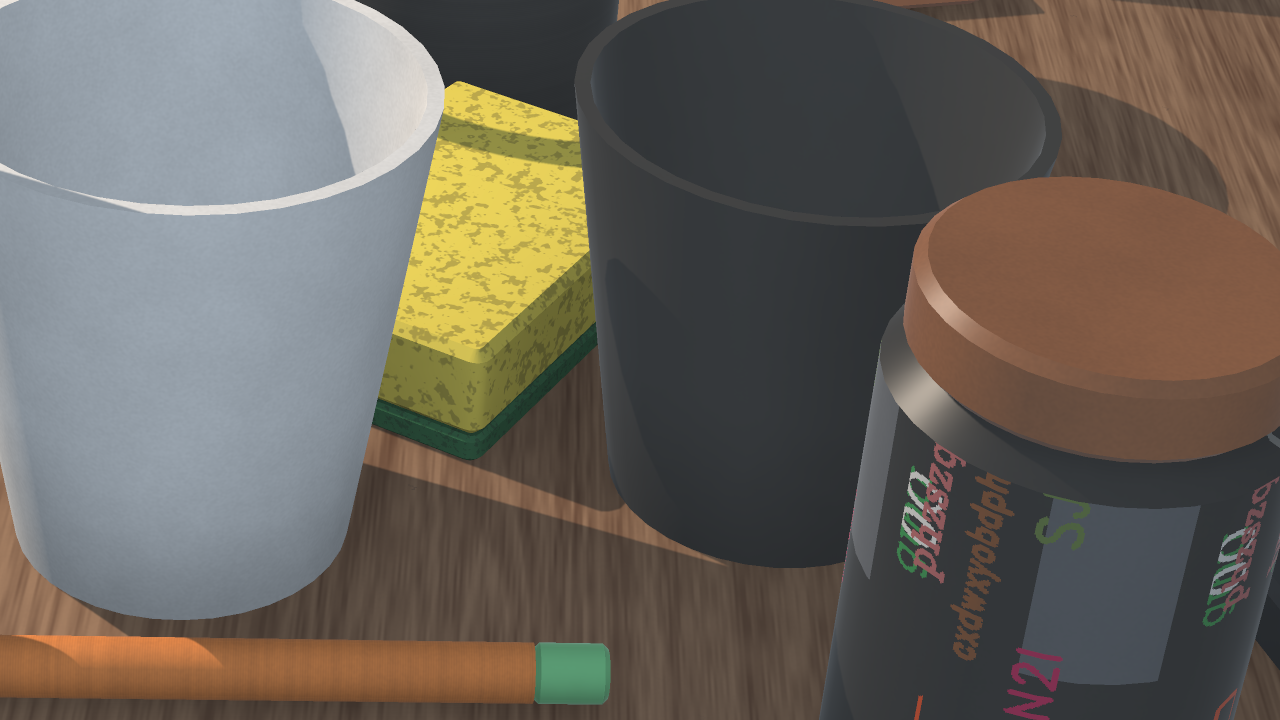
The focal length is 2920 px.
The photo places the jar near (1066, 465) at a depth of 43.8 cm.
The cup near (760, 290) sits 51.7 cm from the camera.
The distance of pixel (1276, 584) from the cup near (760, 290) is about 11.7 cm.
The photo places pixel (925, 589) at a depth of 45.9 cm.
